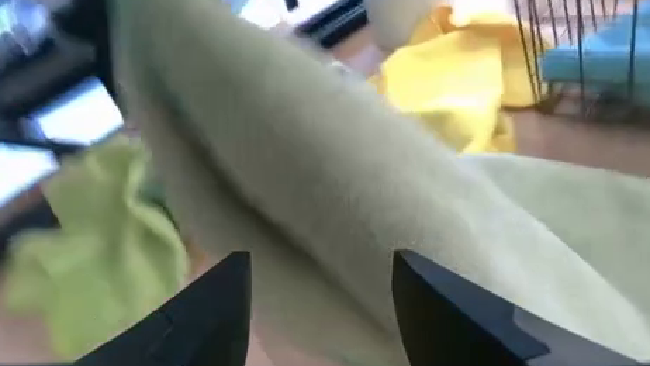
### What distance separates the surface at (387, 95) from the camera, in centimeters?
43.5 centimeters

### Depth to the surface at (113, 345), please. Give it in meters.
0.060 meters

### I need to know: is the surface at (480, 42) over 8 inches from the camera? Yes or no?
yes

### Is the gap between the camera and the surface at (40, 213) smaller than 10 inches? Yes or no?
no

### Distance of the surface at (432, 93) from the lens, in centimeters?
41.6 centimeters

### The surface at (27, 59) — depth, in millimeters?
817 millimeters

